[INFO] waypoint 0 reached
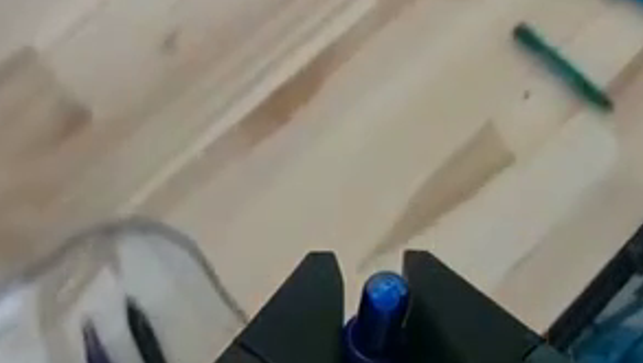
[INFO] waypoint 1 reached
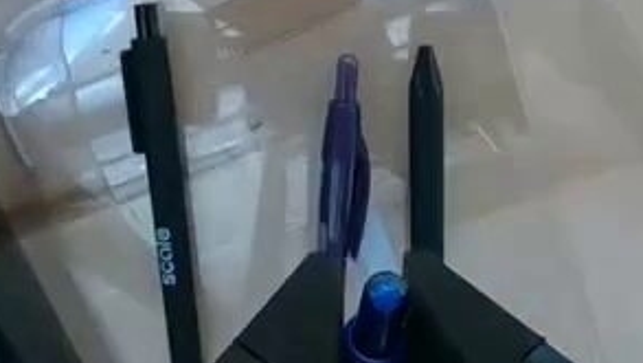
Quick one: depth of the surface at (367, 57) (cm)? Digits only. 20.9
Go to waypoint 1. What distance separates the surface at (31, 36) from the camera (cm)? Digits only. 20.6
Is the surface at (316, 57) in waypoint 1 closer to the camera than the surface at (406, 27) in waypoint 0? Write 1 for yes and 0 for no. 1
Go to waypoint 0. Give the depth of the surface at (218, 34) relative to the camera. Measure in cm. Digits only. 34.5
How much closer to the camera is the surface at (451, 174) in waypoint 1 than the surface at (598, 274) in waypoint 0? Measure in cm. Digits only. 24.3
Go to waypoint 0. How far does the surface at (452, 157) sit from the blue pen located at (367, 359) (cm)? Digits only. 32.0
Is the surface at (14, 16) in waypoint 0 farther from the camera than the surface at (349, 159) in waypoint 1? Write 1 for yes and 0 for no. 1
